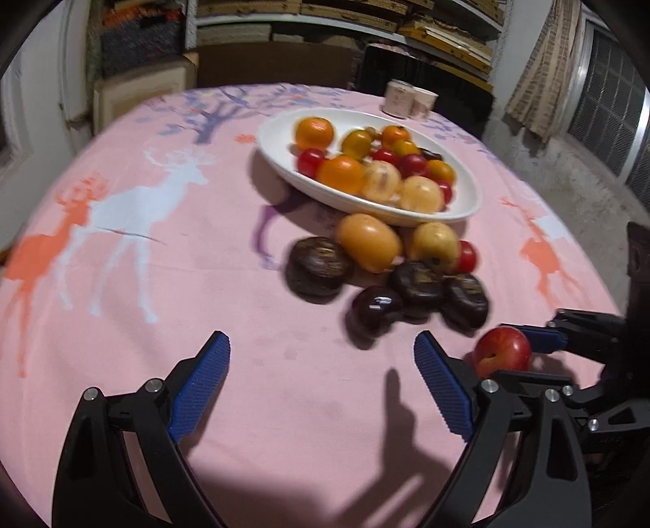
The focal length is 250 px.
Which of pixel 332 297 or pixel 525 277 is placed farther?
pixel 525 277

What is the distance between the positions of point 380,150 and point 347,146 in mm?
35

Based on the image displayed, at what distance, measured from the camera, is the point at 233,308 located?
0.464ft

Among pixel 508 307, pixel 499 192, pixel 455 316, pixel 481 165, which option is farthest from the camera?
pixel 481 165

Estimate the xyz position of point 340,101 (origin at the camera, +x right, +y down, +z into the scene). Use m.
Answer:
(0.045, -0.384, 0.485)

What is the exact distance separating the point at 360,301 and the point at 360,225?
50mm

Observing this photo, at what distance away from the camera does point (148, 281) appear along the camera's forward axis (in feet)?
0.450

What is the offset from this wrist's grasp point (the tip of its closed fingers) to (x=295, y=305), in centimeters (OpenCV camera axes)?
(-1.6, -1.2, 2.0)

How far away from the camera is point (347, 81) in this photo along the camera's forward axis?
109.6 centimetres

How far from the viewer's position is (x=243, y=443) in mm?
94

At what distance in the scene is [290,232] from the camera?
0.189 m

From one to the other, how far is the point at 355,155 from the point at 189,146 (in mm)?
209

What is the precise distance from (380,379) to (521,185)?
1.708 ft

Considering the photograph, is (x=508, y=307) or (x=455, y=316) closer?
(x=455, y=316)

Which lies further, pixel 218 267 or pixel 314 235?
pixel 314 235

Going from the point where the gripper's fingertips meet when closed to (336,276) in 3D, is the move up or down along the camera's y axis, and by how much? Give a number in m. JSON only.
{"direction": "up", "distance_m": 0.029}

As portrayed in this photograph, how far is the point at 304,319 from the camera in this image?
14.6cm

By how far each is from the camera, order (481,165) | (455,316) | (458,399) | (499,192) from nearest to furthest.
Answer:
(458,399) < (455,316) < (499,192) < (481,165)

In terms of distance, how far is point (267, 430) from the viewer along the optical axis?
0.331 ft

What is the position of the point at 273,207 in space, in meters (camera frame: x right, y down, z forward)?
(-0.040, -0.051, 0.204)

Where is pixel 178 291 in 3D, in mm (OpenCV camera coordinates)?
(-90, 15, 139)

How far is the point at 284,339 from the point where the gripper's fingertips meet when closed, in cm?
2.2

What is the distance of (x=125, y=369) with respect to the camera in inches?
3.87

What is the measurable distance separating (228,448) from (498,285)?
0.241 metres

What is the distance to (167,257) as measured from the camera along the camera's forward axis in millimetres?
153

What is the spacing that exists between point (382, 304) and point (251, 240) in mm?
103

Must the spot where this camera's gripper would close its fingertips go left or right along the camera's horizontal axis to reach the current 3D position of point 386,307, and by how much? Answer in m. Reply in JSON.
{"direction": "right", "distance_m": 0.036}
